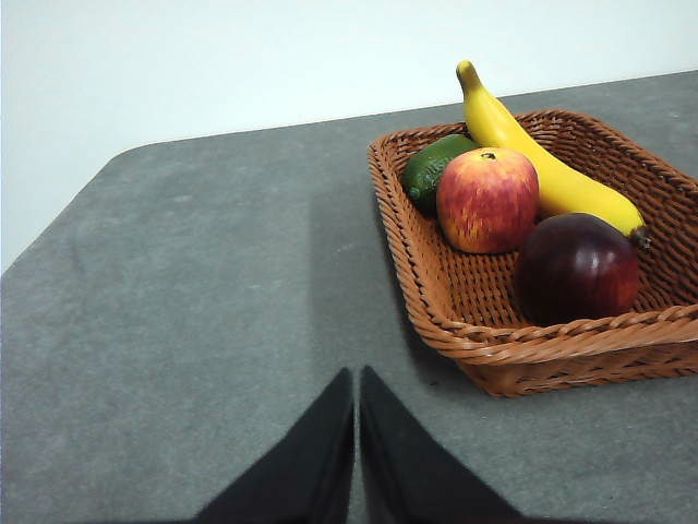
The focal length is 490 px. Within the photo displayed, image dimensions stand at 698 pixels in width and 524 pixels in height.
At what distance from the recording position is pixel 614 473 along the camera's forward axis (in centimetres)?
21.9

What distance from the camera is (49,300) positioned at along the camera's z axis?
380mm

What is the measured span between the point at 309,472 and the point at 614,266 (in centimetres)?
22.6

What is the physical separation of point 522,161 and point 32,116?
637 mm

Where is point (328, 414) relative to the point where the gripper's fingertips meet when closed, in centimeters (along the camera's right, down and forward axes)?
(-0.7, 0.0, -2.7)

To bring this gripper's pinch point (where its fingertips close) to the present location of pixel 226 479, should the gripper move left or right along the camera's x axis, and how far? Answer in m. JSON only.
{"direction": "left", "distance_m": 0.063}

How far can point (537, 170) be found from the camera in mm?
369

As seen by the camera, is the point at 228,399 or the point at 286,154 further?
the point at 286,154

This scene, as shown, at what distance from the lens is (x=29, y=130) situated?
0.661 m

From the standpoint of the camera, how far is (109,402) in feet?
0.933

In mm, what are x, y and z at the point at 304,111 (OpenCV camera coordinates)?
(-73, -211, 693)

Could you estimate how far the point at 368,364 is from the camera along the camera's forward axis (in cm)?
29.0

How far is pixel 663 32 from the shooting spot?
0.693 metres

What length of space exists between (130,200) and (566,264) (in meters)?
0.449

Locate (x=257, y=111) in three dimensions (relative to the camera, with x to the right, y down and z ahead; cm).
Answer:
(-13.7, -20.8, 68.5)

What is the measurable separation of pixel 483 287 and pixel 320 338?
0.111 meters

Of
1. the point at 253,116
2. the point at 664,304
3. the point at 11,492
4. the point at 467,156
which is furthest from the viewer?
the point at 253,116

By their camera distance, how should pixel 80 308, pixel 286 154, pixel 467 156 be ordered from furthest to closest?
pixel 286 154 > pixel 80 308 > pixel 467 156

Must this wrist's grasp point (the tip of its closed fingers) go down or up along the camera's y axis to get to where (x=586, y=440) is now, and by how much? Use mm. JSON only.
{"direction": "down", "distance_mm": 54}

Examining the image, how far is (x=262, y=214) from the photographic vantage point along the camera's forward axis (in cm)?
46.9

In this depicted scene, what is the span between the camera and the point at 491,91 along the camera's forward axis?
71.2 cm

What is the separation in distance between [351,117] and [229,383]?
0.506 m

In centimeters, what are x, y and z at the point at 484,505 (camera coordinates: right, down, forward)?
(1.8, 3.4, 6.9)

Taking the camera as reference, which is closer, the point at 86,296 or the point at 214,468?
the point at 214,468

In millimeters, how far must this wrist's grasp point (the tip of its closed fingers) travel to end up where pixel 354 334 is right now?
190

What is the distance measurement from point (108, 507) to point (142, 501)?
1.6 cm

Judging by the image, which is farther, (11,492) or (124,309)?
(124,309)
